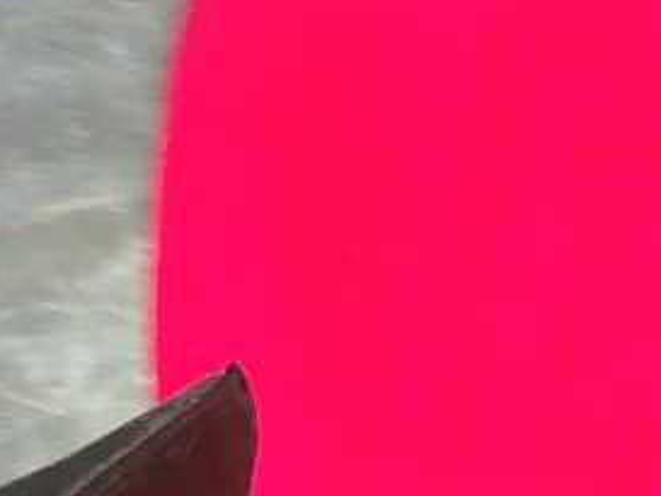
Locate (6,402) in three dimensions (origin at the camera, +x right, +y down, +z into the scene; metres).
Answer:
(-0.085, 0.043, 0.311)

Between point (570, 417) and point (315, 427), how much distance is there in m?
0.074

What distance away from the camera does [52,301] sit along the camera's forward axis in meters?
0.310

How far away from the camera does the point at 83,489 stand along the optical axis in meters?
0.106

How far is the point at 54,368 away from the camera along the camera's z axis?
0.310 meters

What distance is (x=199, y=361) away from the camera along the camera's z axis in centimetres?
30.8

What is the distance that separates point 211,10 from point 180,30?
0.033 ft

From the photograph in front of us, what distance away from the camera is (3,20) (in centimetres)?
30.8

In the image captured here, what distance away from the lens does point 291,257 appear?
1.004ft

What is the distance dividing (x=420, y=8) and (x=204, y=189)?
7.9 cm

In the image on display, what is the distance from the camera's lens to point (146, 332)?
0.309 m

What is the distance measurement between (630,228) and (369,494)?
0.110 metres

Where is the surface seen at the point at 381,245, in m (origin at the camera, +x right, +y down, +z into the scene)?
(0.016, -0.001, 0.305)

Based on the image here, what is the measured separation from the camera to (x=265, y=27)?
30.5 cm

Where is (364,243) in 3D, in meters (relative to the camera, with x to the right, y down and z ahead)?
(0.011, -0.001, 0.305)

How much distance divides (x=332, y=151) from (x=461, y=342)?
0.066 m

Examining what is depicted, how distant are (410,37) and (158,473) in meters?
0.207

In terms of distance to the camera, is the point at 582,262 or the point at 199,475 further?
the point at 582,262

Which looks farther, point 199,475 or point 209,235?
point 209,235

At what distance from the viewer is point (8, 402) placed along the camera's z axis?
311mm
